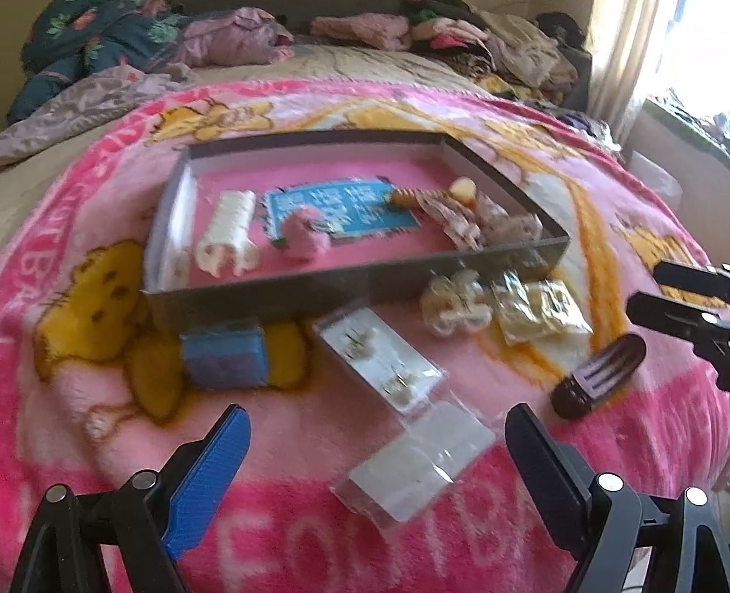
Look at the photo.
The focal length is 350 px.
Q: Point to an earring card. Write "n/a" for anything that's not in the picture.
A: 381,356
Q: Locate a white clip and estimate the distance from the camera (centimeters). Write "n/a" for anything that's not in the picture.
A: 225,232, 19.6 centimetres
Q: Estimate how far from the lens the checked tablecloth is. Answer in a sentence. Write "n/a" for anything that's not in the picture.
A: n/a
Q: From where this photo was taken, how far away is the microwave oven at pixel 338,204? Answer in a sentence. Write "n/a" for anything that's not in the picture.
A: n/a
Q: Which one's further back, the blue block or the surface at 170,229? Answer in a sentence. Write "n/a" for anything that's not in the picture.
A: Comparing the blue block with the surface at 170,229, the object at greater depth is the surface at 170,229.
Q: Give the depth of the surface at 459,156 relative to the camera. Answer in a sentence.
A: The depth of the surface at 459,156 is 37.2 centimetres.
Q: Where along the depth axis is the surface at 112,225, counting from the camera? Answer in a sentence.
A: Along the camera's viewing axis, the surface at 112,225 is 26.0 centimetres out.
